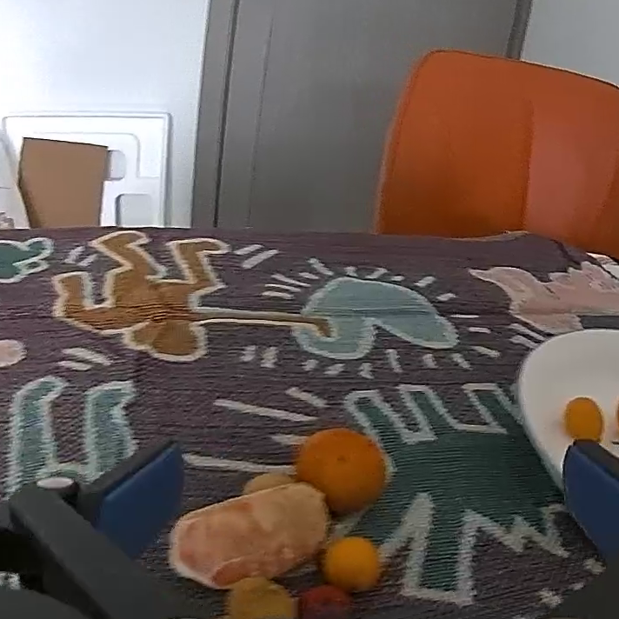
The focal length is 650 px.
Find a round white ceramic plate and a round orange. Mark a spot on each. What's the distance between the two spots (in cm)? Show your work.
Round white ceramic plate: at (589, 362), depth: about 40.3 cm
Round orange: at (337, 460), depth: about 28.6 cm
Offset in the image plane: about 15.8 cm
Depth offset = 40.3 - 28.6 = 11.7 cm
Distance = sqrt(offset in the image plane^2 + depth offset^2) = sqrt(15.8^2 + 11.7^2) = 19.7 cm
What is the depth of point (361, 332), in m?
0.441
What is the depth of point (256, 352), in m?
0.399
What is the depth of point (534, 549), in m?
0.289
